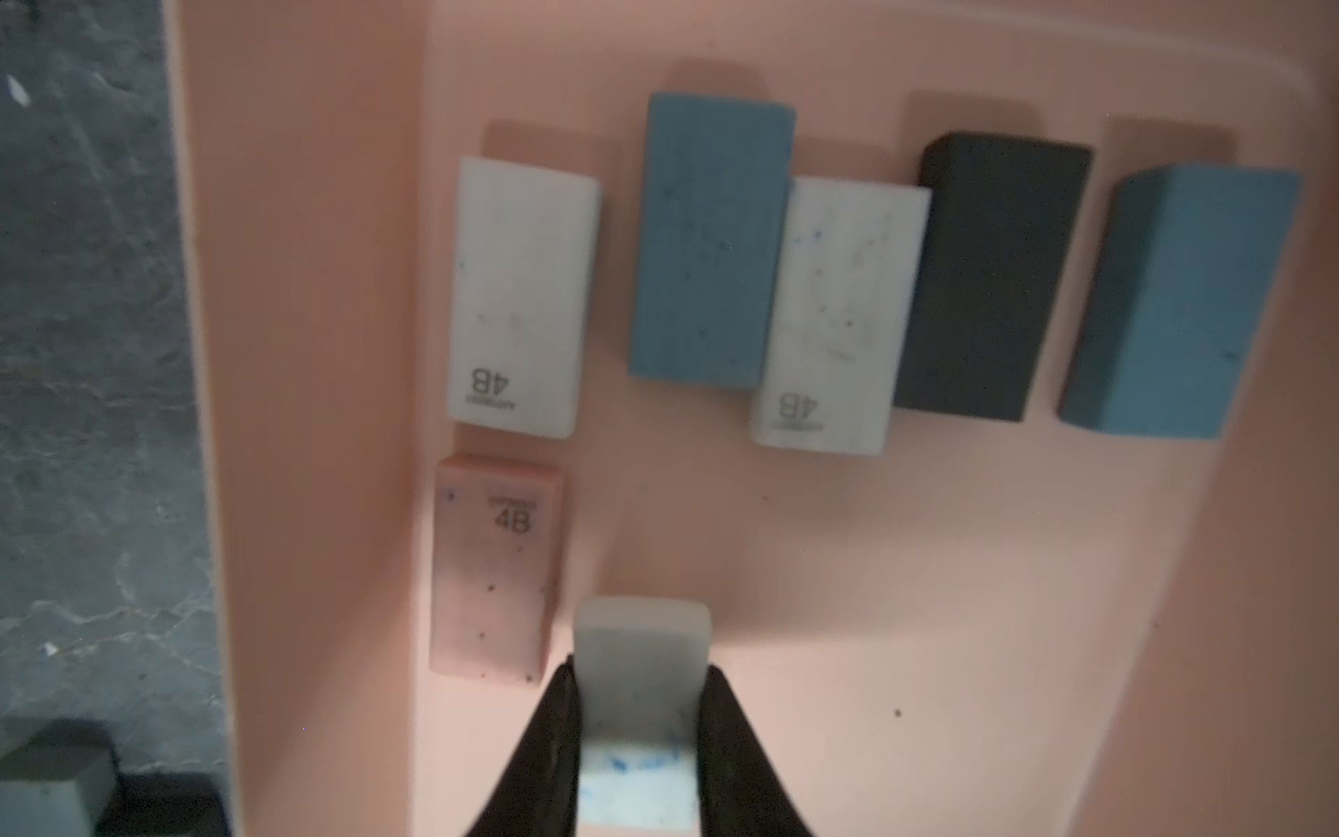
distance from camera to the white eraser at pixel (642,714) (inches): 3
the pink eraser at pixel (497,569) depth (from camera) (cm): 10
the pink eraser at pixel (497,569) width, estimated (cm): 3
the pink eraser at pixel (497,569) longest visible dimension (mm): 47
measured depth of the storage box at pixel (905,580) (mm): 108
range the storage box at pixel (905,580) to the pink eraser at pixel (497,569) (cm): 9
